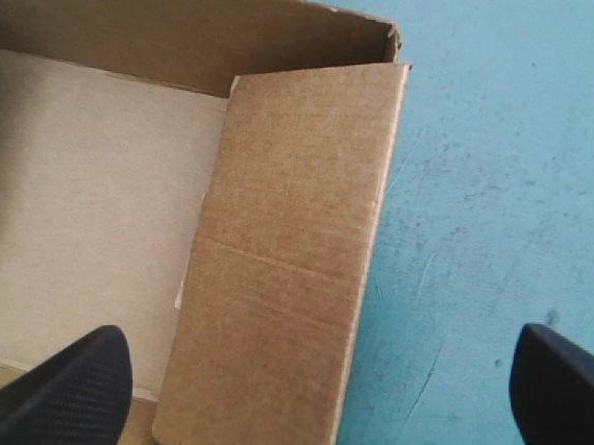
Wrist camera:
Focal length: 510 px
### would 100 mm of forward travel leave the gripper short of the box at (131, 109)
Yes

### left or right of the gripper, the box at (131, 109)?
Left, no doubt.

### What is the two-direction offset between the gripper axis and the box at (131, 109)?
The gripper should go 108 mm left and 29 mm up.

